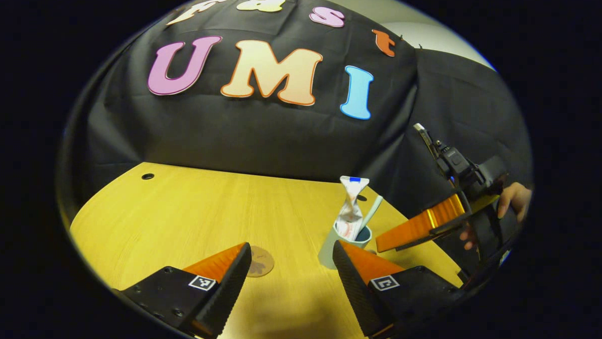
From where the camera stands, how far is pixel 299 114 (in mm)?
600

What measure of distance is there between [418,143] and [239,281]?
38.26 inches

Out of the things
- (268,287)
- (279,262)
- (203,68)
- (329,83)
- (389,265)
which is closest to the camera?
(389,265)

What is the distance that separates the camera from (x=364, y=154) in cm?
79.3

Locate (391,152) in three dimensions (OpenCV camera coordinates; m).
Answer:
(0.518, -0.112, 0.814)

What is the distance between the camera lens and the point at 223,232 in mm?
297

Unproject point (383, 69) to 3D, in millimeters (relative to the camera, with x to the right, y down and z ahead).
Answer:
(435, -598, 596)

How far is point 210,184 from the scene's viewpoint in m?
0.48

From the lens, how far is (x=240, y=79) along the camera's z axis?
456mm

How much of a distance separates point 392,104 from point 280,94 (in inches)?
23.63

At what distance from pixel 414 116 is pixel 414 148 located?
0.721 feet

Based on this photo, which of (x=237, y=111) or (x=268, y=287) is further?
(x=237, y=111)

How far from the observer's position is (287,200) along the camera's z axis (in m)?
0.51

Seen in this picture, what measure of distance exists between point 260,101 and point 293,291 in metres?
0.63

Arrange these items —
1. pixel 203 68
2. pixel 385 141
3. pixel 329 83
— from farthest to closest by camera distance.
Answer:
pixel 385 141
pixel 329 83
pixel 203 68

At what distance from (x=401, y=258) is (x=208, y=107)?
79.9cm

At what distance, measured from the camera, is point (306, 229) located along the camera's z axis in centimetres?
37.7

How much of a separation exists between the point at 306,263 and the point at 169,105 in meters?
0.70

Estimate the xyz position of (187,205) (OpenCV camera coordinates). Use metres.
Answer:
(-0.302, 0.105, 0.341)

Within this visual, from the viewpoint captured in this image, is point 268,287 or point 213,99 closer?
point 268,287

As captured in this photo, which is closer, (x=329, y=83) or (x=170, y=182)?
(x=170, y=182)

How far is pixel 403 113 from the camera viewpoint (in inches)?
29.27

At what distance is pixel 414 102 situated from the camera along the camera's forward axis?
0.71 meters
